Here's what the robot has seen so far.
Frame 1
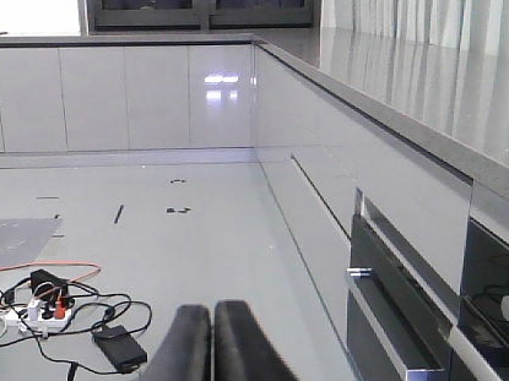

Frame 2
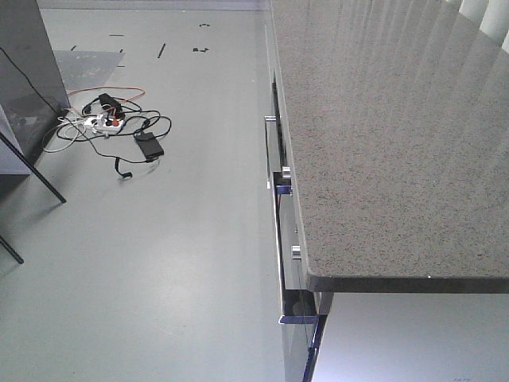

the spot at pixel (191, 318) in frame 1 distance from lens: 0.1 metres
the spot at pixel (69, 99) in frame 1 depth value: 3.7 metres
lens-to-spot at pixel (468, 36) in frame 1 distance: 2.3 metres
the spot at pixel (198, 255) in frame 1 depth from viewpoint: 2.5 metres
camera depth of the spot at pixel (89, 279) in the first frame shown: 2.3 metres
